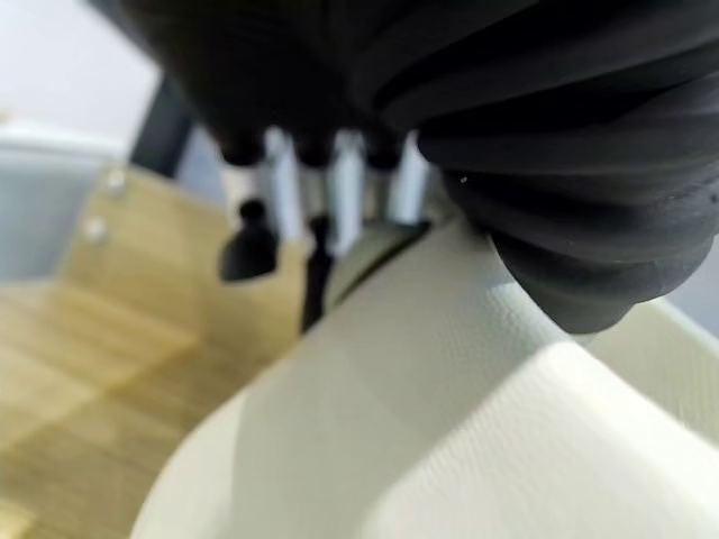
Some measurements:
Question: Which lies at the greater depth: the point at column 262, row 194 or the point at column 429, row 155?
Answer: The point at column 262, row 194, it's more distant.

Question: Give me the range from the camera to the point at column 315, row 102. Use cm.
Answer: Around 8.7 centimetres.

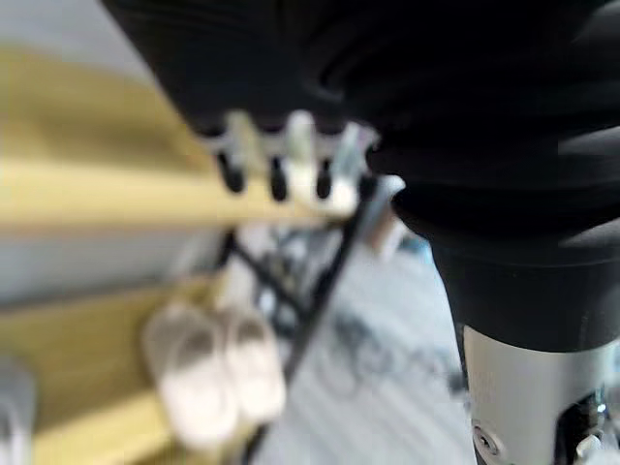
Question: Which lies at the greater depth: the point at column 373, row 110 or the point at column 381, row 384?
Answer: The point at column 381, row 384, it's more distant.

Question: Give me the range from the camera to the point at column 561, row 291. Use cm.
Answer: Around 7.1 centimetres.

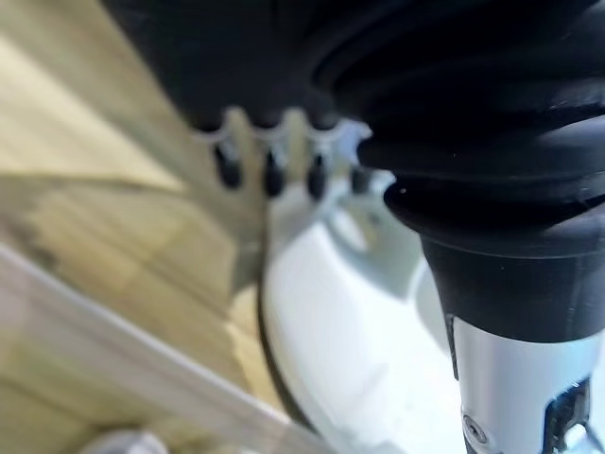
Question: Which lies at the greater depth: the point at column 18, row 128 or the point at column 257, row 38?
Answer: The point at column 18, row 128, it's more distant.

Question: Give me the range from the camera to the point at column 466, row 333. Use cm.
Answer: Around 10.0 centimetres.

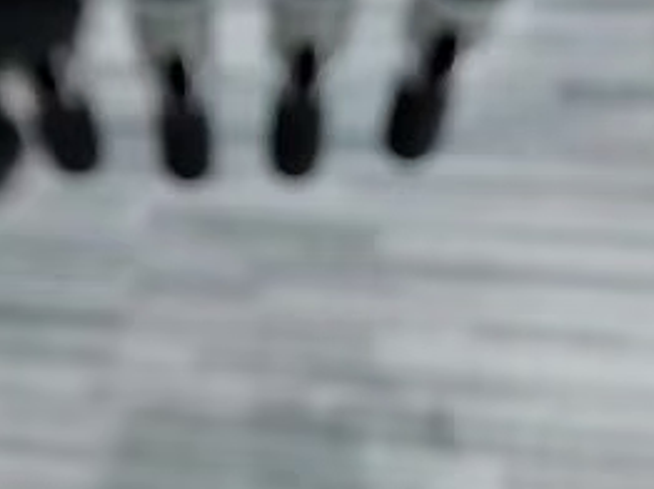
Question: Which lies at the greater depth: the point at column 562, row 305 or the point at column 293, row 168?
Answer: The point at column 562, row 305, it's more distant.

Question: Give me the range from the camera to the point at column 450, row 213. Use cm.
Answer: Around 71.1 centimetres.

